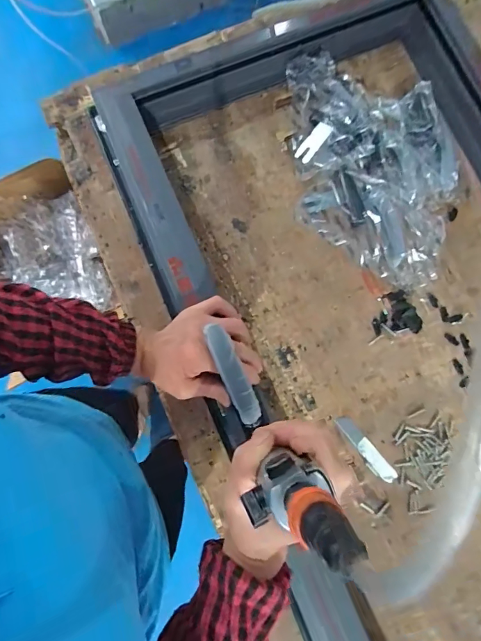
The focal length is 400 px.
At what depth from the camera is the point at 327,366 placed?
543mm

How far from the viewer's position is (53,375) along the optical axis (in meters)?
0.419

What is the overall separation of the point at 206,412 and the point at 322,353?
0.579 ft

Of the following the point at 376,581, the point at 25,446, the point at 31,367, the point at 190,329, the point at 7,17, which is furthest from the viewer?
the point at 7,17

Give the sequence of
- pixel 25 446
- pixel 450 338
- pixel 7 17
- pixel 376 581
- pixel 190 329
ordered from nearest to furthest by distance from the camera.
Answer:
pixel 25 446 → pixel 190 329 → pixel 376 581 → pixel 450 338 → pixel 7 17

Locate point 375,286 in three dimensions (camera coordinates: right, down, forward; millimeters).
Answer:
(190, -48, 555)

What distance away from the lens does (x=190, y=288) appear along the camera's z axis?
19.21 inches

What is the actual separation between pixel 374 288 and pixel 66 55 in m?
1.518

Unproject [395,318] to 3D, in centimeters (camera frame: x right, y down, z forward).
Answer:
(21.6, -0.3, 55.2)

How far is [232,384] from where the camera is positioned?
412 mm

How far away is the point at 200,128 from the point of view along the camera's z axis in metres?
0.601

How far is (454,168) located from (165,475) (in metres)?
0.909

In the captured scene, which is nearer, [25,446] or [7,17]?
[25,446]

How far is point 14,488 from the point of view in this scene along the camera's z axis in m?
0.248

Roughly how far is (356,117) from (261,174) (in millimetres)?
150

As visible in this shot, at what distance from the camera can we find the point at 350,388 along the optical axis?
0.537 meters

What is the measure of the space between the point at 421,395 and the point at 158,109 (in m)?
0.561

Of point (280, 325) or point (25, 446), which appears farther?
point (280, 325)

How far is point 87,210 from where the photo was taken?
0.581 m

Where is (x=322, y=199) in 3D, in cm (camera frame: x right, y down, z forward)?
(11.9, -17.5, 57.3)

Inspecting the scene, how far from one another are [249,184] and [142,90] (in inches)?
7.57

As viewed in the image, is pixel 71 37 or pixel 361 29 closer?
pixel 361 29

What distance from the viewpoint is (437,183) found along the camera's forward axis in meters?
0.550
